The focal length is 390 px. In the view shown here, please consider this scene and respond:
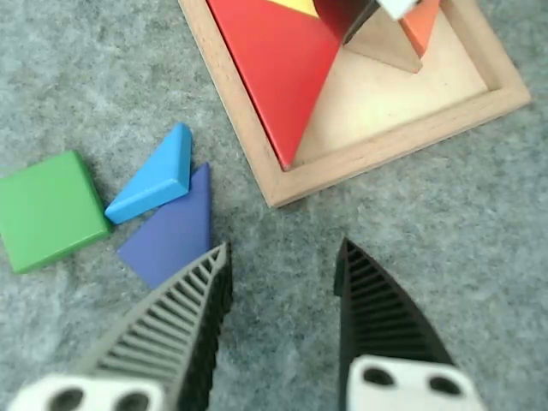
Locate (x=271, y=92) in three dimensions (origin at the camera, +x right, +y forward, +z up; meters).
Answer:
(0.002, 0.156, 0.044)

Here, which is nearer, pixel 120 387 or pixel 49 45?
pixel 120 387

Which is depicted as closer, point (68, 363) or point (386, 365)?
point (386, 365)

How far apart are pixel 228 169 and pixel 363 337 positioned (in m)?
0.091

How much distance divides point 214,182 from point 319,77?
6.1 cm

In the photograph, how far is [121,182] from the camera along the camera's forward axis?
0.153 meters

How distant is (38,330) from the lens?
141 mm

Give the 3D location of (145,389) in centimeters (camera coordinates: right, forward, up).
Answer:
(-2.2, 7.1, -3.4)

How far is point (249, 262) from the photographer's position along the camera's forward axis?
15.2 cm

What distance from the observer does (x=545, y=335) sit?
0.161 m

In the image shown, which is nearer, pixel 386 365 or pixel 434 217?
pixel 386 365

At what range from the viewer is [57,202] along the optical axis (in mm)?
133

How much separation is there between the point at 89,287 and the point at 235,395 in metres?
0.067

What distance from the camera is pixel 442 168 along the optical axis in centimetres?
16.6

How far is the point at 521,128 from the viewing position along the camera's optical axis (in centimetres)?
17.2

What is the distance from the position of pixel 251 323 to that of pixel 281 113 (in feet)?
0.271

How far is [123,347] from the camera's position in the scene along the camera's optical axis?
84 millimetres

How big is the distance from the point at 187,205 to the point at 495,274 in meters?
0.129

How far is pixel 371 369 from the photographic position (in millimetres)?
75

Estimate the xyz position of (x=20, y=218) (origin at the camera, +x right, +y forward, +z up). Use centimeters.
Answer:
(-8.2, 13.1, -0.6)

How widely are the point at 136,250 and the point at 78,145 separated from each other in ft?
0.164
